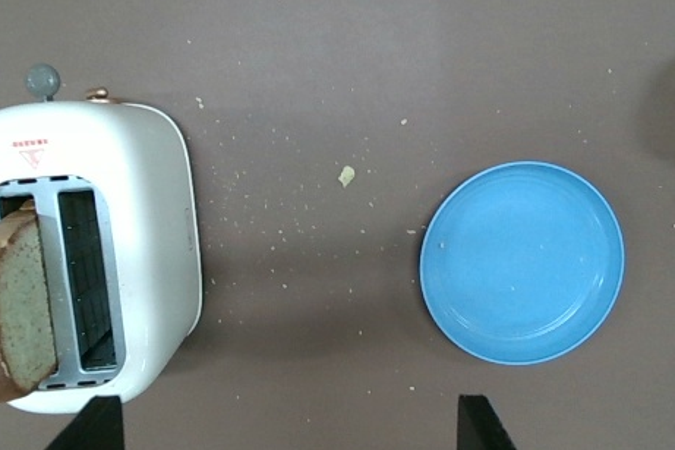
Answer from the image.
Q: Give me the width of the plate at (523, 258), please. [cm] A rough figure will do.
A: 20 centimeters
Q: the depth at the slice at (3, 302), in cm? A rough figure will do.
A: 33 centimeters
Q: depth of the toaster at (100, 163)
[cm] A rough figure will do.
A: 38 centimeters
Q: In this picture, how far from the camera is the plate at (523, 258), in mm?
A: 556 millimeters
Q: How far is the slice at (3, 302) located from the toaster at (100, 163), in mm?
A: 105 millimeters
